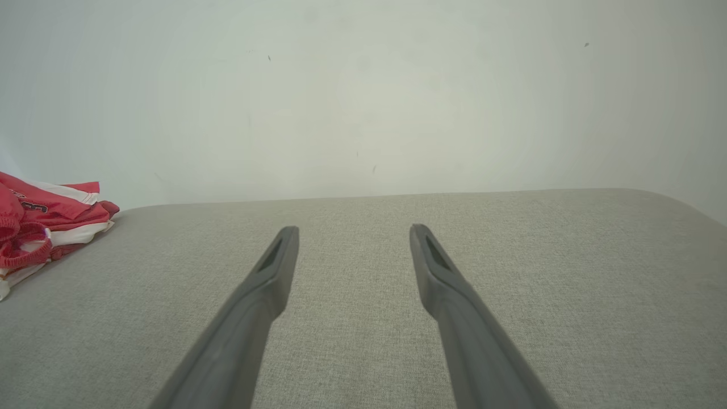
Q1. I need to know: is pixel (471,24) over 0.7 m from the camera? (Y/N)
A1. N.

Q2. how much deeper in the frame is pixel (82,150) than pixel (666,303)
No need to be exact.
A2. 0.54 m.

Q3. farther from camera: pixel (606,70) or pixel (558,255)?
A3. Pixel (606,70).

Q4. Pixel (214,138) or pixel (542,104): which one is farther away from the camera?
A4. Pixel (214,138).

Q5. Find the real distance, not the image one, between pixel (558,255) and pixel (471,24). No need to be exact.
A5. 0.42 m.

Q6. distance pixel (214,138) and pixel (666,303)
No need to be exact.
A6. 0.80 m.

